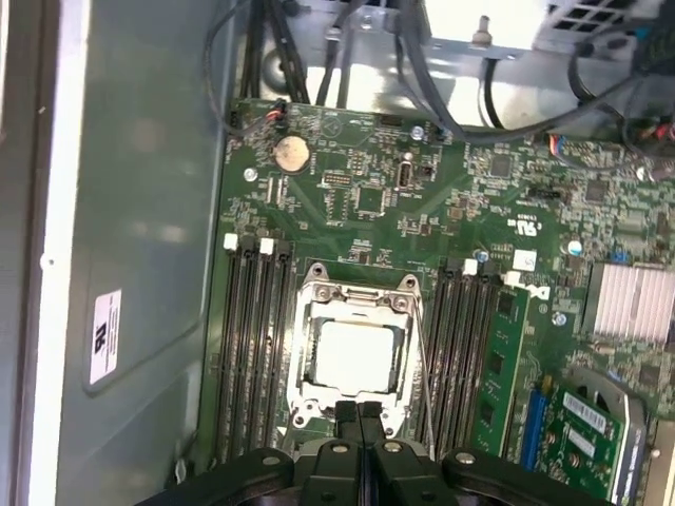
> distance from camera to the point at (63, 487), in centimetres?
13.2 centimetres
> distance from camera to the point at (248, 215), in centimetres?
25.0 centimetres
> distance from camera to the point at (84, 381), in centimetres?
13.6 centimetres
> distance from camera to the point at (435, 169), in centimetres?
24.6 centimetres
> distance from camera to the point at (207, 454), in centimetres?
25.9 centimetres
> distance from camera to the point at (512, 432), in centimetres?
25.7 centimetres
